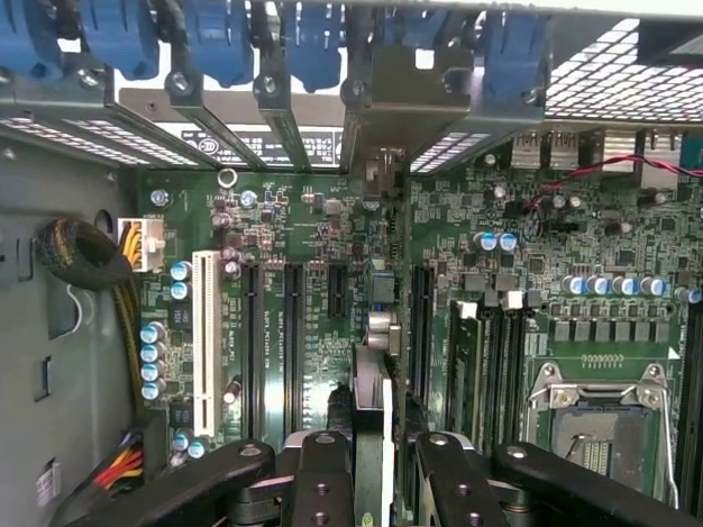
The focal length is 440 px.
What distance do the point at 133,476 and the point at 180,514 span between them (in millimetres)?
136

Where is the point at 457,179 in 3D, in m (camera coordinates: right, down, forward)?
(0.051, -0.041, 0.214)

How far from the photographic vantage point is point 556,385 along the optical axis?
218mm

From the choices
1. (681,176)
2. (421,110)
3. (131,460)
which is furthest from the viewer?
(681,176)

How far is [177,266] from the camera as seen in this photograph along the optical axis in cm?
20.4

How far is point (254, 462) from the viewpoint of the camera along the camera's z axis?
0.093 metres

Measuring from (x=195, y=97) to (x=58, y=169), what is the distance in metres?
0.091

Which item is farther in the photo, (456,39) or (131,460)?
(131,460)

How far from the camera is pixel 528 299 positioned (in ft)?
0.655

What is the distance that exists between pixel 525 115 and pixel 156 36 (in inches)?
3.32

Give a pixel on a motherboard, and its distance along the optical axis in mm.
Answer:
(286, 218), 212 mm

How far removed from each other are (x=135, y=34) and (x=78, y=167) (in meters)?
0.106

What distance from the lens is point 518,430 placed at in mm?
221

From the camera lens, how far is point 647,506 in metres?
0.079

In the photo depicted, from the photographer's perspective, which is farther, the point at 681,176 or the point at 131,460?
the point at 681,176

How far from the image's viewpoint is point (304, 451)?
0.100 metres

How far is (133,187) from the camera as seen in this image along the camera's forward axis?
0.682 feet

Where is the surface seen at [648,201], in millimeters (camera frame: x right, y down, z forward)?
(143, -30, 211)
